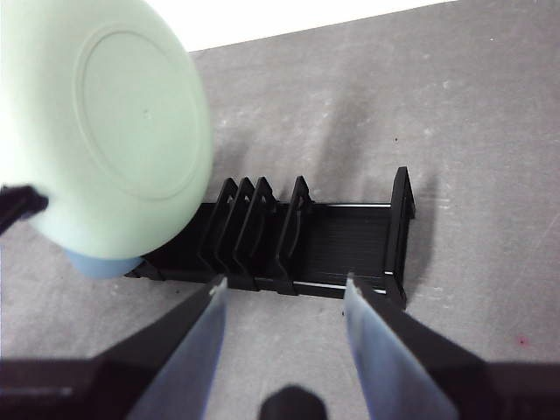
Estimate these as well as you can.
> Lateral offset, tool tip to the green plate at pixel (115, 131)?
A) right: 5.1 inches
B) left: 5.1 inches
B
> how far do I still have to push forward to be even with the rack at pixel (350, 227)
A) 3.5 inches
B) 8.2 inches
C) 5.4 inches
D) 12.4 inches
D
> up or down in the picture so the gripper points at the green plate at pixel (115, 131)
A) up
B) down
A
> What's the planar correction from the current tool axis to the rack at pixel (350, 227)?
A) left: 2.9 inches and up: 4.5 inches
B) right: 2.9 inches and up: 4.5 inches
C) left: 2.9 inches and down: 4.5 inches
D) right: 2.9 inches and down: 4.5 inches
D
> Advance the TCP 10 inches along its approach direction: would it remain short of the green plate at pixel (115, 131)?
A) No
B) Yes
A
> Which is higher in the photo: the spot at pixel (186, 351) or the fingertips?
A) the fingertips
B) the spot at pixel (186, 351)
A
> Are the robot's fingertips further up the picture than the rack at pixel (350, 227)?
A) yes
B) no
B
